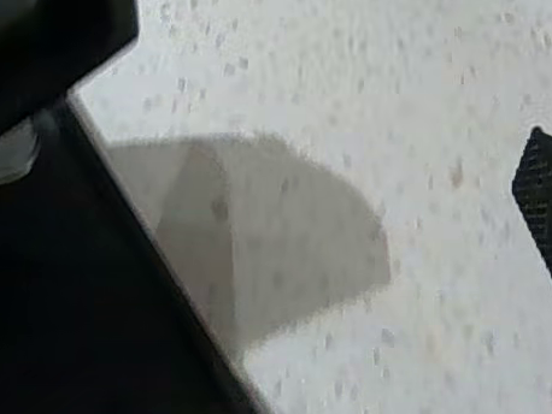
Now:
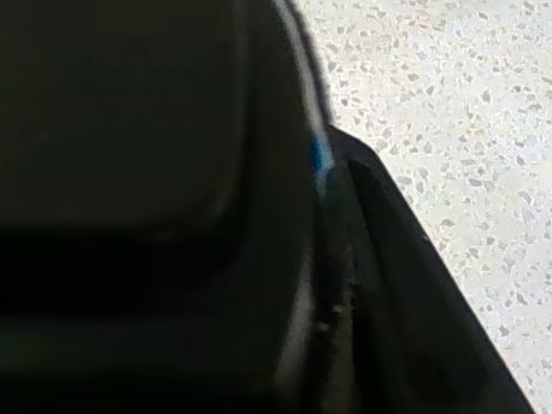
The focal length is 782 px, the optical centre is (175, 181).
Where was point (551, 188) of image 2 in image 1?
out of view
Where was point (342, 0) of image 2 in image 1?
out of view
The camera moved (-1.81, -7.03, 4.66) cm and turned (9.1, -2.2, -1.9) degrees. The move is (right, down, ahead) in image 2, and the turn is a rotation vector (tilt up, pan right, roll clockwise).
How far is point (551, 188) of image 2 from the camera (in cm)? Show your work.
Match in image 1: out of view, so can't triangulate
Depth by eye ≈ 27.2 cm
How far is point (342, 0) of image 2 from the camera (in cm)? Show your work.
Match in image 1: out of view, so can't triangulate
Depth by eye ≈ 32.0 cm
